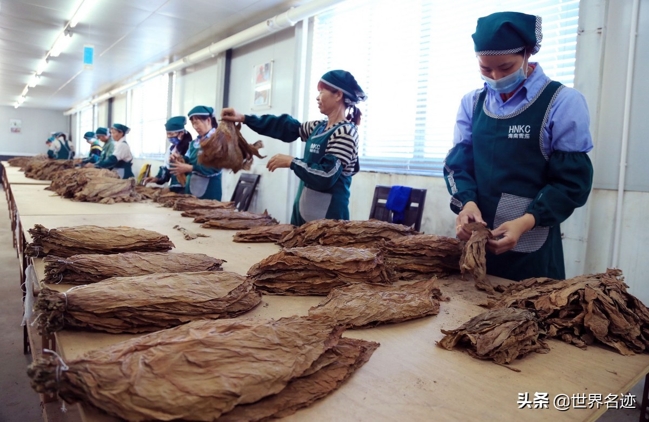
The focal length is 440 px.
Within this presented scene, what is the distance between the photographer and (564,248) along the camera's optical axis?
2.90 m

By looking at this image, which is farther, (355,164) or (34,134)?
(34,134)

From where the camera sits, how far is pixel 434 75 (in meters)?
3.94

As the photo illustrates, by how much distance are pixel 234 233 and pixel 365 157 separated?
8.69 feet

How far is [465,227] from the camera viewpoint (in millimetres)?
1666

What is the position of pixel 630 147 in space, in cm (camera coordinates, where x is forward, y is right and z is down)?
(256, 180, -38)

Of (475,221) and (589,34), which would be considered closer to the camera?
(475,221)

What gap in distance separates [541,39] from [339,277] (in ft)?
4.12

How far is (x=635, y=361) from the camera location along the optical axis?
1.01 metres

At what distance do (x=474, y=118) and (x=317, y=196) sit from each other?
1070mm

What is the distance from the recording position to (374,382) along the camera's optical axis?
0.83 meters

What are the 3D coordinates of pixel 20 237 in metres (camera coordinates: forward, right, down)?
(3.46, -2.41, 0.21)

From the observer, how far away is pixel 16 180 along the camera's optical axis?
5.46m

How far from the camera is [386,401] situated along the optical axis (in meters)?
0.77

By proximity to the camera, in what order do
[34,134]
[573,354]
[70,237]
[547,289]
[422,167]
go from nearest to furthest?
[573,354] < [547,289] < [70,237] < [422,167] < [34,134]

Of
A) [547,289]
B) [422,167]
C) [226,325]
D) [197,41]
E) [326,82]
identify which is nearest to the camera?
[226,325]

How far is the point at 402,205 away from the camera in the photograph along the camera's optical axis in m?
3.23

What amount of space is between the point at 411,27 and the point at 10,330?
4.29 m

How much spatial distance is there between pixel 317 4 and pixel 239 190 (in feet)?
7.91

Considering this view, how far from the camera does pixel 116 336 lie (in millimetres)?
957

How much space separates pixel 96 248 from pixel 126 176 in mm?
6676

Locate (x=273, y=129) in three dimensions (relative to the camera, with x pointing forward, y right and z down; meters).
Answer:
(2.93, -0.34, -0.55)

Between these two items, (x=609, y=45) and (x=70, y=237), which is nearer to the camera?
(x=70, y=237)
